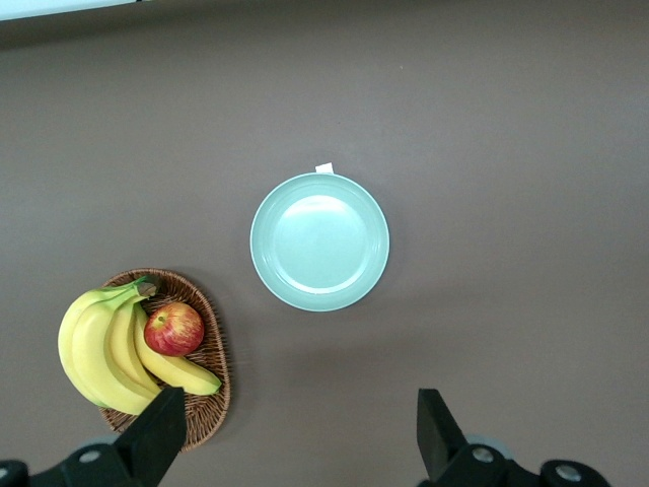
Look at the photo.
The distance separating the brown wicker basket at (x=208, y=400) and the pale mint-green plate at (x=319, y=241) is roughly 11.6 inches.
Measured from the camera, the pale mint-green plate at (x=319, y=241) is 22.7 inches away.
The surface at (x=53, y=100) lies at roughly 23.2 inches from the camera.
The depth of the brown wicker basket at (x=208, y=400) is 23.4 inches.
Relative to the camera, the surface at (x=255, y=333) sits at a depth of 23.4 inches.
